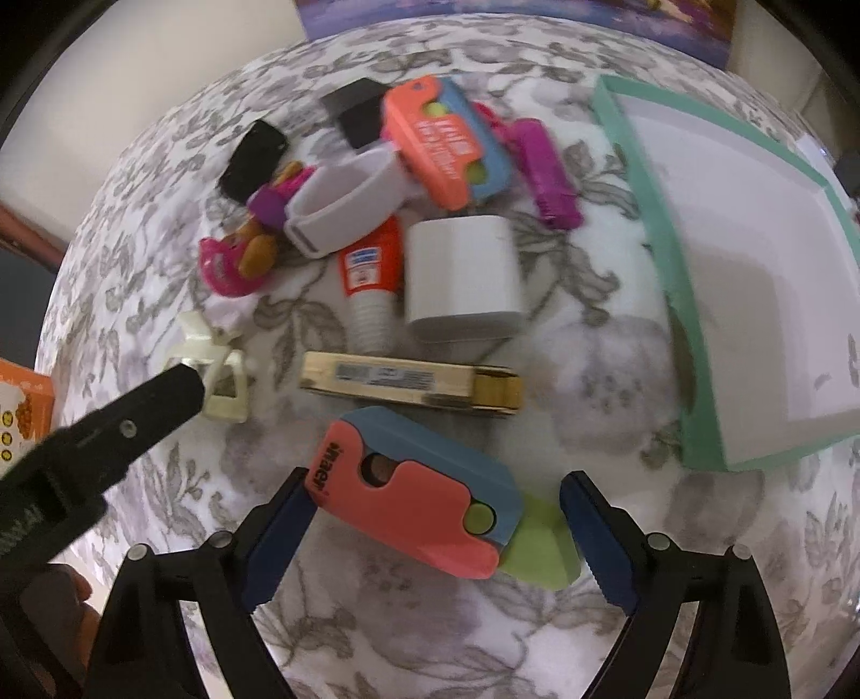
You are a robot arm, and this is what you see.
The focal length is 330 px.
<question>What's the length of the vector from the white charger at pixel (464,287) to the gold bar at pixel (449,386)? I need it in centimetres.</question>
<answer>3.4 cm</answer>
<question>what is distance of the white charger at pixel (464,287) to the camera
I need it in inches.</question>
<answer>4.3 in</answer>
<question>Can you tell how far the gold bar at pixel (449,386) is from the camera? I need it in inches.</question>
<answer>4.3 in</answer>
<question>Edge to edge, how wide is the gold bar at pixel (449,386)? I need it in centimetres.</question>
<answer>1.5 cm</answer>
